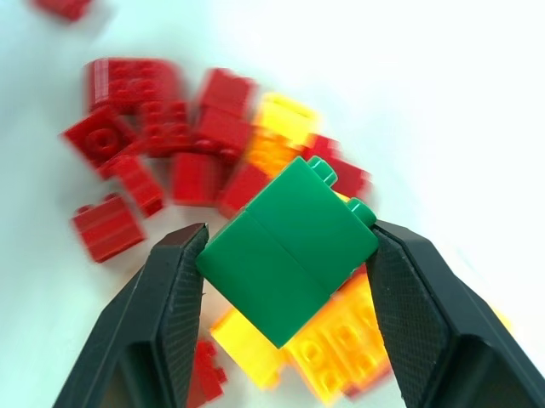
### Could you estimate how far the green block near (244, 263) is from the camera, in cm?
Approximately 8.8 cm.

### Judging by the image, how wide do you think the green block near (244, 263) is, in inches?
Around 0.8 in, I'd say.

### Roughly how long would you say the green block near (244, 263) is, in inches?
1.3 in end to end.

